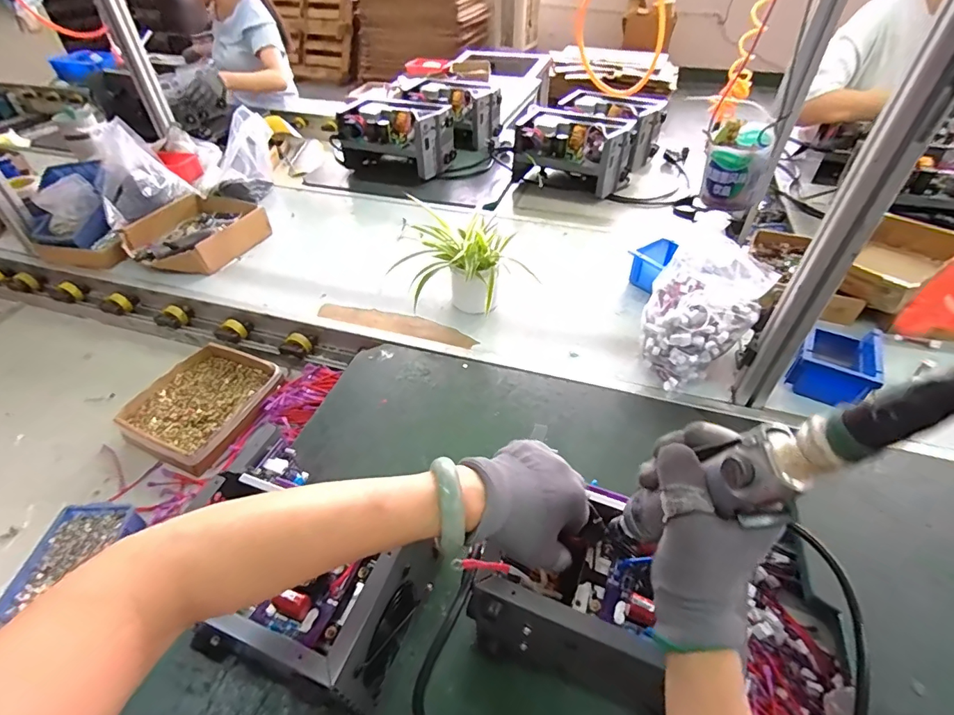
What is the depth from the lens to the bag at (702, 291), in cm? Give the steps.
Opposite edges: (663, 386), (780, 274)
Real size across the line of sight ≈ 25.4 cm
Apparent size = √((780 − 663)² + (386 − 274)²) = 162 px
Focal length ≈ 460 px
Depth = focal length × real size / apparent size = 460 × 25.4 / 162 = 72.1 cm
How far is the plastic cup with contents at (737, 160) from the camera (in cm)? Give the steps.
Opposite edges: (735, 120), (735, 211)
Real size across the line of sight ≈ 9.7 cm
Apparent size = 211 − 120 = 91 px
Depth = focal length × real size / apparent size = 460 × 9.7 / 91 = 49.0 cm
